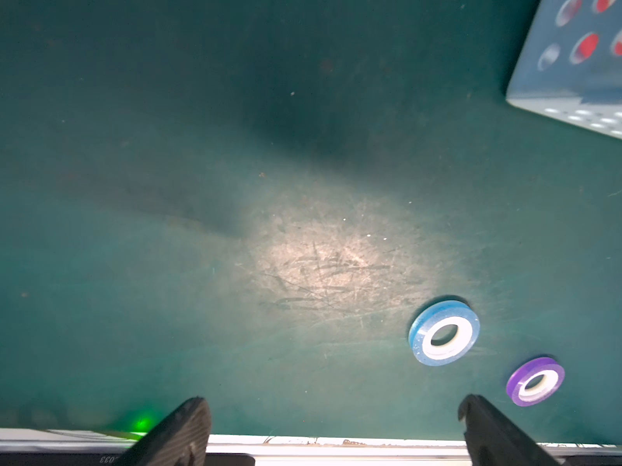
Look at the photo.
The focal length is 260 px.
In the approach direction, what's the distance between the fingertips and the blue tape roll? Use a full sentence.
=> In the pointing direction, the distance still to close between the jaws and the blue tape roll is 86 millimetres.
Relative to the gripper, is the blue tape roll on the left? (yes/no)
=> No.
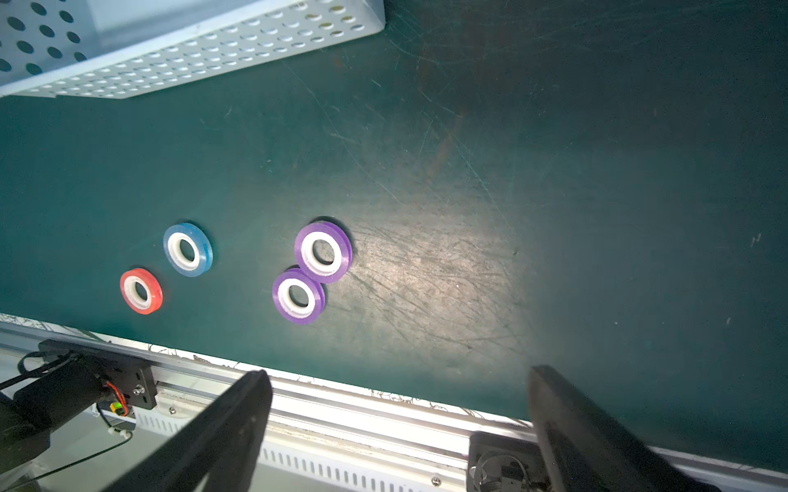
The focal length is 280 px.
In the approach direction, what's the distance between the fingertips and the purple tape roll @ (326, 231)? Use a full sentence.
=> In the pointing direction, the distance still to close between the jaws and the purple tape roll @ (326, 231) is 156 millimetres.
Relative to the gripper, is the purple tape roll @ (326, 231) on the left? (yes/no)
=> Yes.
